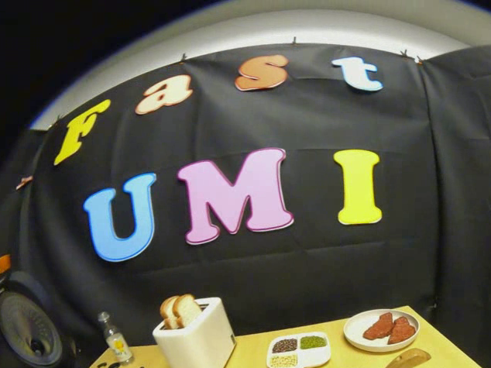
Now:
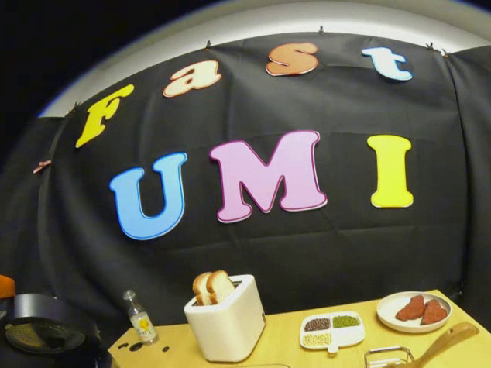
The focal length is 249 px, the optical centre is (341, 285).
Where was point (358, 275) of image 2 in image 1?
[327, 293]
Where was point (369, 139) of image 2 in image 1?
[336, 155]
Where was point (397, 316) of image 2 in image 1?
[365, 335]
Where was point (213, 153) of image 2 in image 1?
[181, 174]
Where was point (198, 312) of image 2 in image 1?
[166, 336]
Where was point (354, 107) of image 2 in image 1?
[321, 121]
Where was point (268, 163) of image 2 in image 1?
[234, 182]
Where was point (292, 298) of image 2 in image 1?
[262, 318]
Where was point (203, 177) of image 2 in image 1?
[172, 198]
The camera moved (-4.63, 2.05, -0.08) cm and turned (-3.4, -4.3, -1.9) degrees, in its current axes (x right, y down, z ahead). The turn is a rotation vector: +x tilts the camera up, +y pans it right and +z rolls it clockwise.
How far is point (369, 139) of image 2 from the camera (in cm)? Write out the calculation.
In image 1: (336, 155)
Lens distortion: too large to triangulate
Depth ≈ 76.8 cm
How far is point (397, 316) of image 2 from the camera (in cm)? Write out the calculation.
In image 1: (365, 335)
Lens distortion: too large to triangulate
Depth ≈ 66.3 cm
